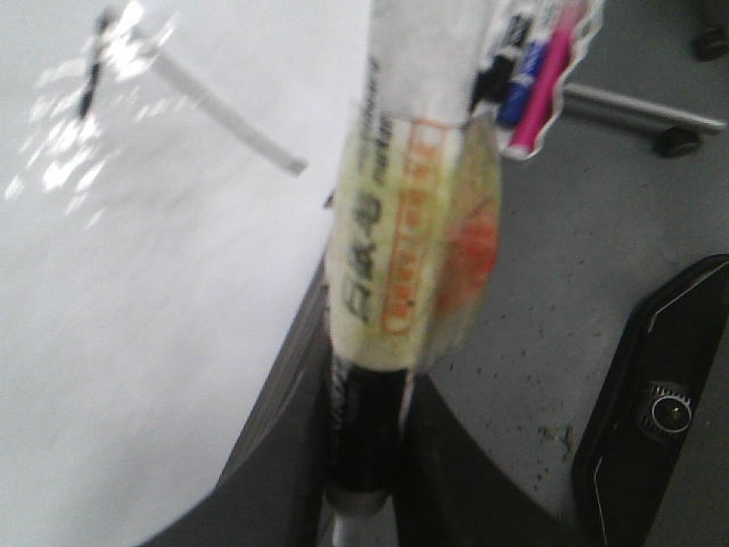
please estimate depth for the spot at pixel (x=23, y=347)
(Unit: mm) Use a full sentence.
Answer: From the lens, the spot at pixel (x=23, y=347) is about 177 millimetres away.
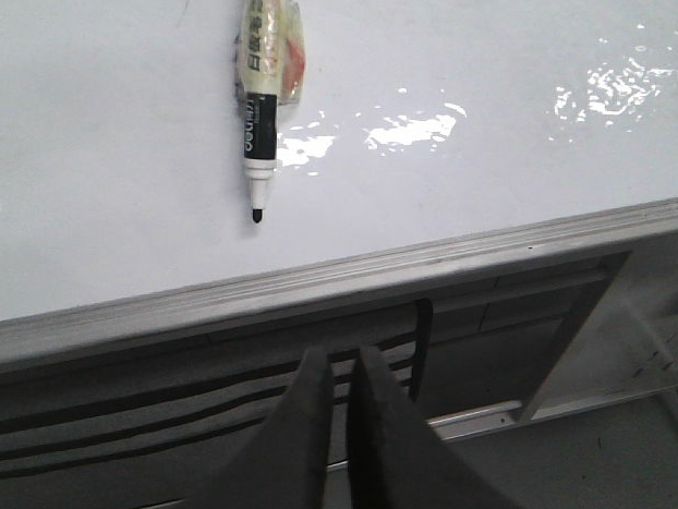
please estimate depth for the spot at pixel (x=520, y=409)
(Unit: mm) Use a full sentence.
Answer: From the lens, the spot at pixel (x=520, y=409) is about 633 millimetres away.
